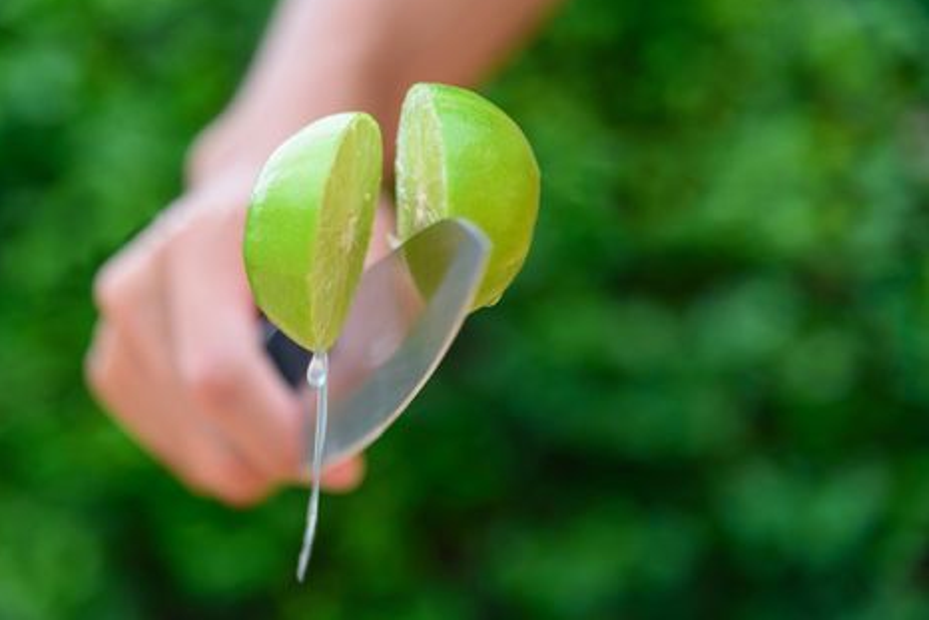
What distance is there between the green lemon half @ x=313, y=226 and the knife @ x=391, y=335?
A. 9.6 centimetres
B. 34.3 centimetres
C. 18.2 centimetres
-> A
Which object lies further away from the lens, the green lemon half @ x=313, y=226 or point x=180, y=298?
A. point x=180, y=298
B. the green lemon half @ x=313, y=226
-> A
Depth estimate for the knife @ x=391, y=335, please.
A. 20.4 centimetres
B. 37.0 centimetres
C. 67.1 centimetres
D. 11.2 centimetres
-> C
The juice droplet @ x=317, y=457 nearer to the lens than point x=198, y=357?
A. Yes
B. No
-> A
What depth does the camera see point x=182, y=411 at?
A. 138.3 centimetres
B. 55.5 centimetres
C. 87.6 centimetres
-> C
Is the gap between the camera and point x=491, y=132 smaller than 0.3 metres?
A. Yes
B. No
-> B
